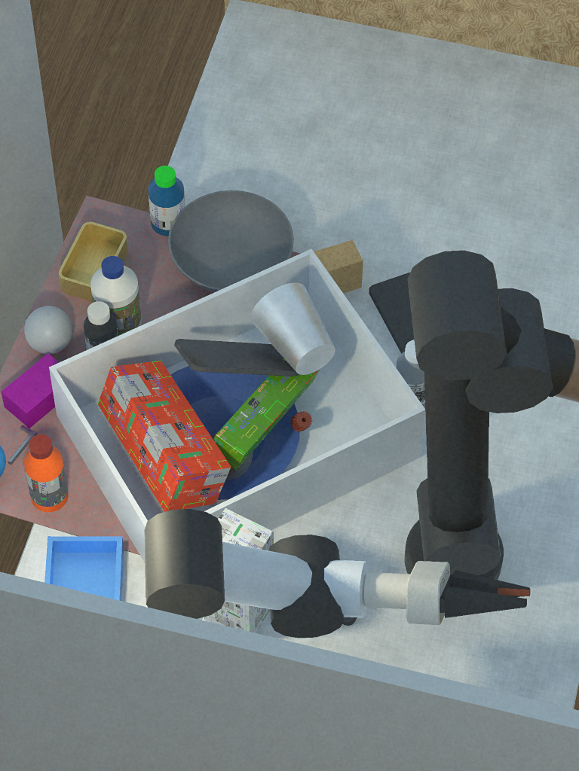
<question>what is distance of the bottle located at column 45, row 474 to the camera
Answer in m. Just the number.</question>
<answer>2.74</answer>
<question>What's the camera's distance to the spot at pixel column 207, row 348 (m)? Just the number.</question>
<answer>2.82</answer>
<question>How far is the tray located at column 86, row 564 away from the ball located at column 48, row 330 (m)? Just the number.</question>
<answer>0.34</answer>
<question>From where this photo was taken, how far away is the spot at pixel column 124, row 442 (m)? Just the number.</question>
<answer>2.80</answer>
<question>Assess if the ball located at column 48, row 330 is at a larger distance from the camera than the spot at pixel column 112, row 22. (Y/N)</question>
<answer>N</answer>
